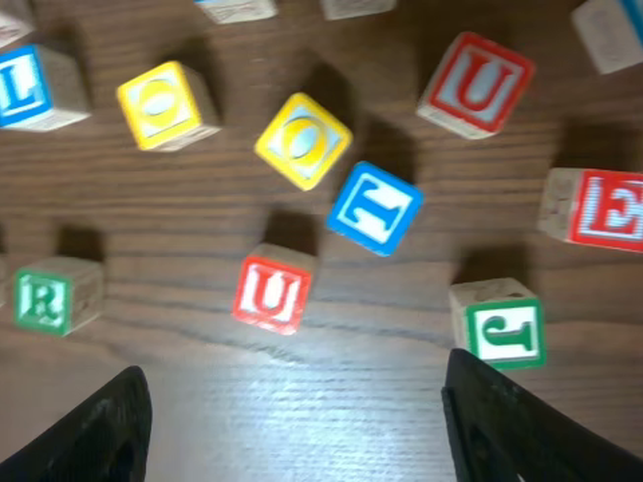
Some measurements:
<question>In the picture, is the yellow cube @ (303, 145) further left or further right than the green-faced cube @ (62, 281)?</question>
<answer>right</answer>
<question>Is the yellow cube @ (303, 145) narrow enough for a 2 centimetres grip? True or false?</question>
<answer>false</answer>
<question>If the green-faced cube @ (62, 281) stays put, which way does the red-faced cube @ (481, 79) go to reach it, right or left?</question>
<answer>left</answer>
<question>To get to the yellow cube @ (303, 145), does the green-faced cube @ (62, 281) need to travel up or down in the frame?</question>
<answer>up</answer>
